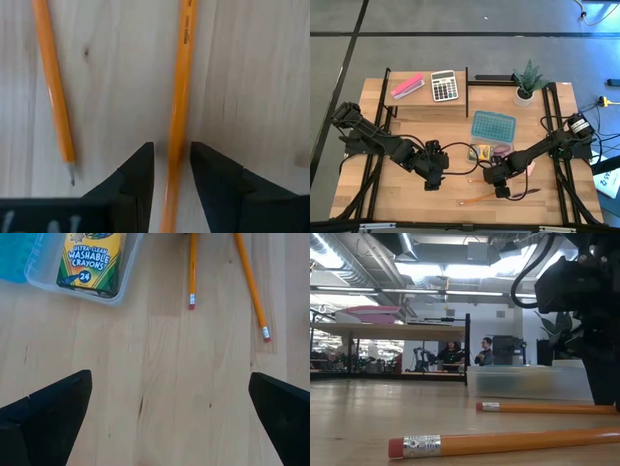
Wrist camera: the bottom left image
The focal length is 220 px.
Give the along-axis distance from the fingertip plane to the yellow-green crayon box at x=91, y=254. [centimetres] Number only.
20.0
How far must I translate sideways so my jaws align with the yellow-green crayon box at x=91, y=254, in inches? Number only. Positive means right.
-3.4
